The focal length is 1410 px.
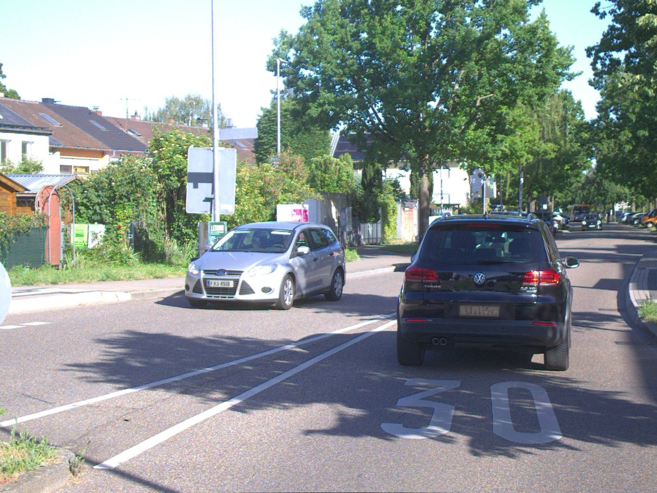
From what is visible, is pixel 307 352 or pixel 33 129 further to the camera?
pixel 33 129

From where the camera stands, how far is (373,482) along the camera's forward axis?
8355 mm

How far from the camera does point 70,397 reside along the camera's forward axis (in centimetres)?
1174

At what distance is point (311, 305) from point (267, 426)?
45.0 ft

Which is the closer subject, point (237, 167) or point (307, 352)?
point (307, 352)

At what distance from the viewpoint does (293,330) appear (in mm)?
19010

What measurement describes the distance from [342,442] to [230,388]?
10.2 ft

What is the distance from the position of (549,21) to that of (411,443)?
49.9m

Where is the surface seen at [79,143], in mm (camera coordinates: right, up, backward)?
(-13838, 5676, -78378)

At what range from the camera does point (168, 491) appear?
25.7 ft

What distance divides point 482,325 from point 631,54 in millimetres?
35909

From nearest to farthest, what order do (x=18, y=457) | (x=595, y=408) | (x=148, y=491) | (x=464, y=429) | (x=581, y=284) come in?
1. (x=18, y=457)
2. (x=148, y=491)
3. (x=464, y=429)
4. (x=595, y=408)
5. (x=581, y=284)

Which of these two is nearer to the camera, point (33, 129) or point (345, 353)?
point (345, 353)

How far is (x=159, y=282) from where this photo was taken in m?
27.7

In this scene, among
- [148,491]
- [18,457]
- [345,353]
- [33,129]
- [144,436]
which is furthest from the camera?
[33,129]

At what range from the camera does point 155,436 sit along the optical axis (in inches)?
390

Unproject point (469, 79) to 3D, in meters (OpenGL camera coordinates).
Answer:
(5.74, 6.77, -57.39)

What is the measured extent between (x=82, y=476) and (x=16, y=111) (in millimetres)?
70625

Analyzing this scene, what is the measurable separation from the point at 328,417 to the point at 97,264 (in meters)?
20.7

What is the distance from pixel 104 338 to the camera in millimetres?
17290

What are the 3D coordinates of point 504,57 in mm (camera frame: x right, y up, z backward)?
(7365, 7847, -58826)

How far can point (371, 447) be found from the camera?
31.8ft

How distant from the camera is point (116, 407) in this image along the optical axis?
1121cm
